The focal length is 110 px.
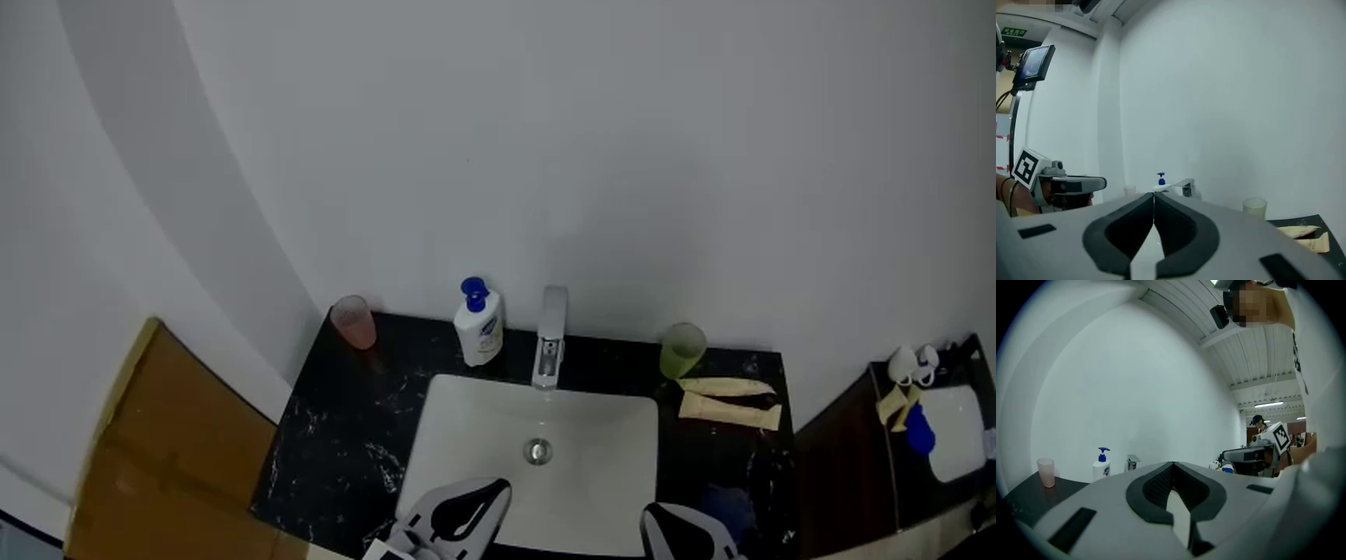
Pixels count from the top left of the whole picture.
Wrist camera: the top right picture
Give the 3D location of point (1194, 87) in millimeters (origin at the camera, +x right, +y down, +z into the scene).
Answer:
(119, -253, 512)

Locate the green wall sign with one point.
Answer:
[1013, 31]

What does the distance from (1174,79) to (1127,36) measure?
0.95m

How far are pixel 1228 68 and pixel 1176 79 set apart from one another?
26.4cm

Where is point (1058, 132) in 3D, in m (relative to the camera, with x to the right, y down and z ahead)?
(-0.938, -0.063, 0.652)

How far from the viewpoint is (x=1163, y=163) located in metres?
0.61

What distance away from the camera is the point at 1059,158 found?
637 mm

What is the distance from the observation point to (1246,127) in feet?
1.29

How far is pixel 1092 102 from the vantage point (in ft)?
2.47

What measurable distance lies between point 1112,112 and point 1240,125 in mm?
835

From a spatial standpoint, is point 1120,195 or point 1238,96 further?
point 1120,195

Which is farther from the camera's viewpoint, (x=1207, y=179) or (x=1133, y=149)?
(x=1133, y=149)

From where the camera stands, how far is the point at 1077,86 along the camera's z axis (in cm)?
80.1

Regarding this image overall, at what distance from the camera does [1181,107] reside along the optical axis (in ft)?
1.81

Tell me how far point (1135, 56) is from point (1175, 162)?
887 mm

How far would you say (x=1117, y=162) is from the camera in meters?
0.76

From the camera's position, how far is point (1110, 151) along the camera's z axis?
729 mm

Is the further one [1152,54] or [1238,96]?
[1152,54]
